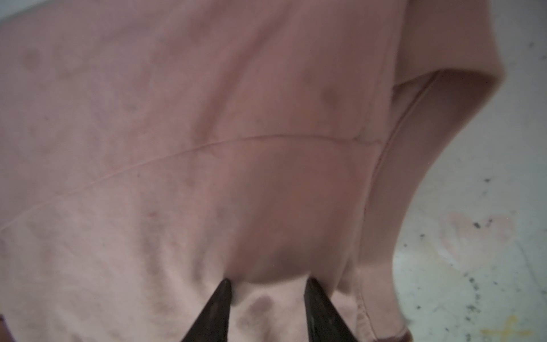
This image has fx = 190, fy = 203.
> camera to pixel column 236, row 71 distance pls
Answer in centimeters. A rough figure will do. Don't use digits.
eight centimetres
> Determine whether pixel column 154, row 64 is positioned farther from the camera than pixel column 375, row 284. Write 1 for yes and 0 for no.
0
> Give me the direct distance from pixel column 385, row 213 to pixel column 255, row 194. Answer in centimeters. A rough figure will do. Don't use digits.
six centimetres
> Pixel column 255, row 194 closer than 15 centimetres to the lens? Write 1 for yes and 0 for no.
1
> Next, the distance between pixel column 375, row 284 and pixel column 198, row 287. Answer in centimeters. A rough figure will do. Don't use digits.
ten centimetres
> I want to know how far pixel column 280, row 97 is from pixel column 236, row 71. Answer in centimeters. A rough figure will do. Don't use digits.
two centimetres
